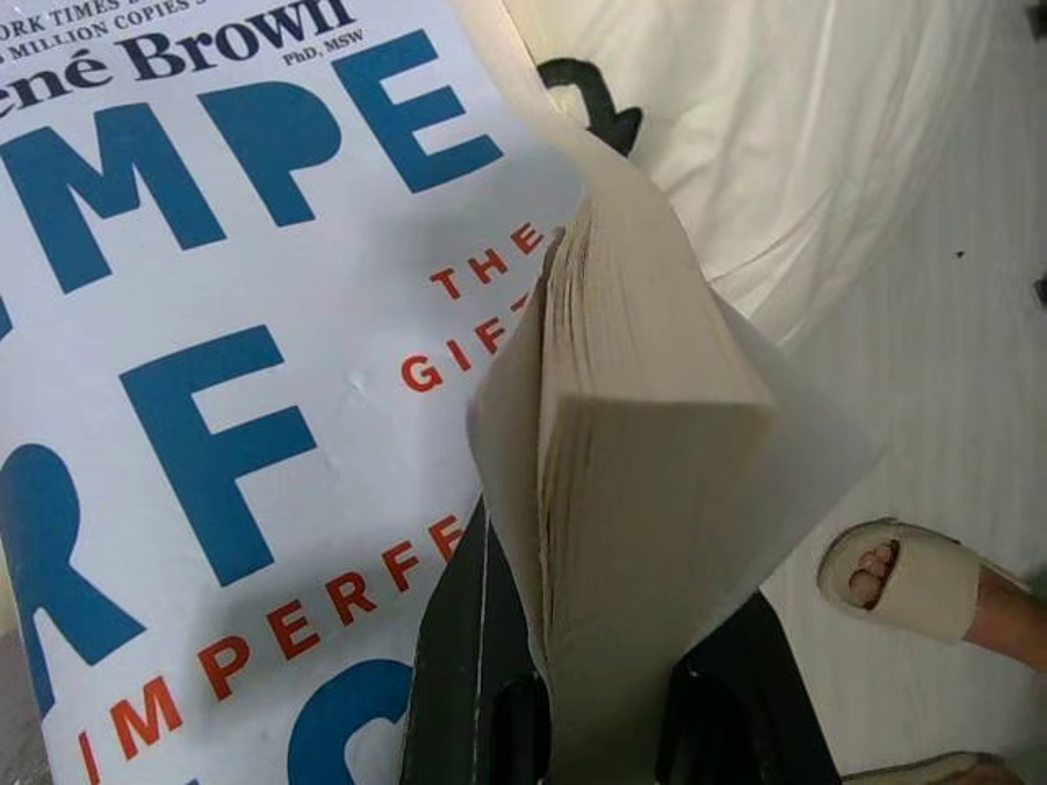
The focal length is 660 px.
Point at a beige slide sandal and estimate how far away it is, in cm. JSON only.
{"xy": [928, 597], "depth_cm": 65.6}
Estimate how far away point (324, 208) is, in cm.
12.9
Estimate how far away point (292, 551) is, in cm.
10.2
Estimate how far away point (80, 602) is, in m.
0.097
